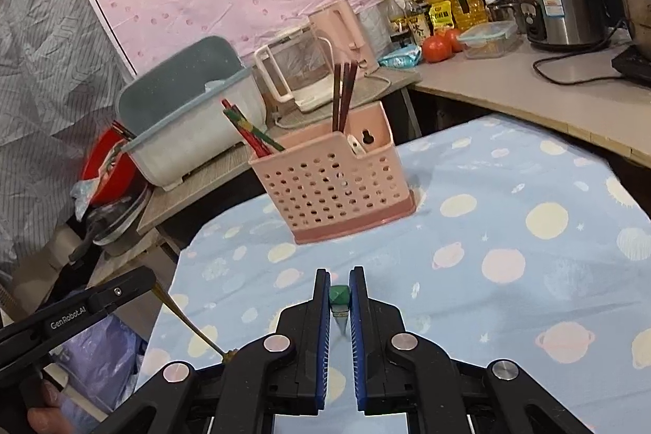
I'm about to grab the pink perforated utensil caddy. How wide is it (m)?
0.182 m
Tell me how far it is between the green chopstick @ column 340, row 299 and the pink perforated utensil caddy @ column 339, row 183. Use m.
0.305 m
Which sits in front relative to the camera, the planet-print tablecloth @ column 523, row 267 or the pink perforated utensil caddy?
The planet-print tablecloth
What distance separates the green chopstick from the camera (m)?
0.118 m
